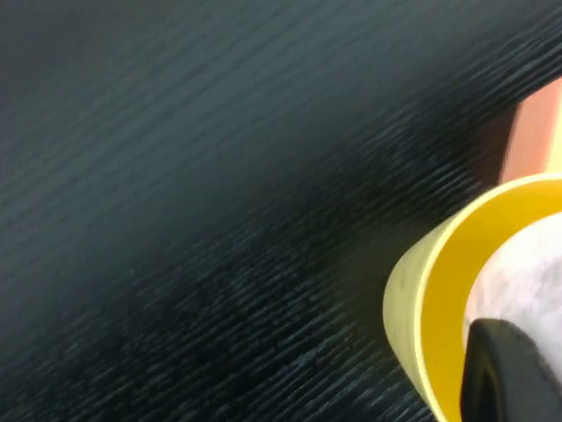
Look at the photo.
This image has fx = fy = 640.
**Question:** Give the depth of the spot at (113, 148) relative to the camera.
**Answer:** 264 mm.

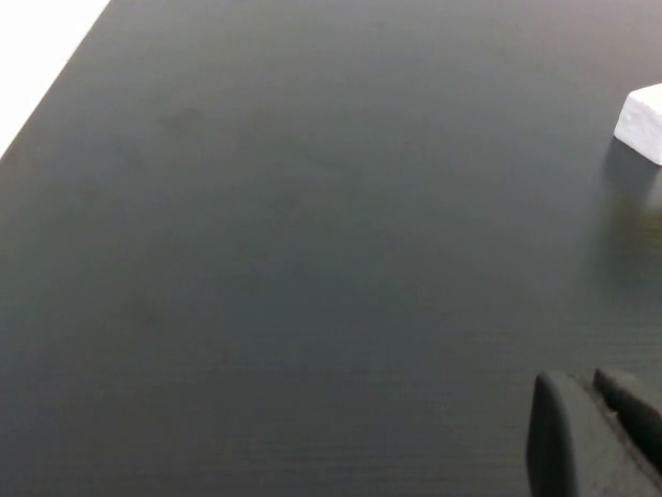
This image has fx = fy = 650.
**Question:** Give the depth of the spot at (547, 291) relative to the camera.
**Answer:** 277 mm.

